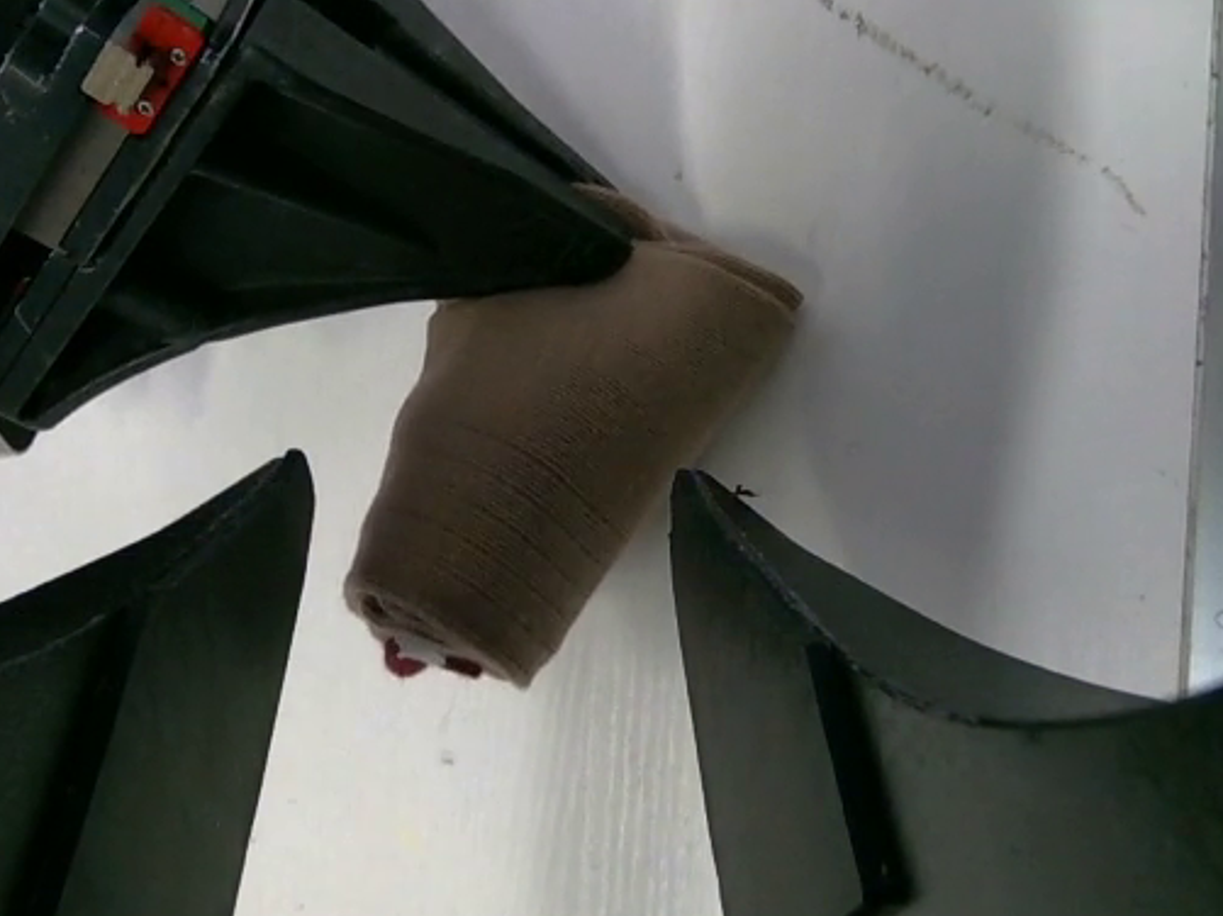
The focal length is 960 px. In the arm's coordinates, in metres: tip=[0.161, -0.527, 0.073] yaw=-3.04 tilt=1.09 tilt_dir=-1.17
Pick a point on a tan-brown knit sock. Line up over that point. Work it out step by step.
Tan-brown knit sock: pixel (556, 410)
Spot straight below the gripper: (511, 488)
Error right in the picture ≈ 0.003 m
Error up in the picture ≈ 0.013 m
Picture right, in the arm's axes = (cos(yaw), sin(yaw)) = (cos(-3.04), sin(-3.04)) = (-0.995, -0.101)
Picture up, in the arm's axes = (-sin(yaw), cos(yaw)) = (0.101, -0.995)
Move = error right × picture right + error up × picture up = 0.003 × (-0.995, -0.101) + 0.013 × (0.101, -0.995) = (-0.002, -0.013) m
Target = tip + move = (0.161, -0.527) + (-0.002, -0.013) = (0.159, -0.540) m
Distance to move = √((-0.002)² + (-0.013)²) = 0.013 m
Lined up before moving (within 0.02 m)? 0.013 < 0.02, so yes
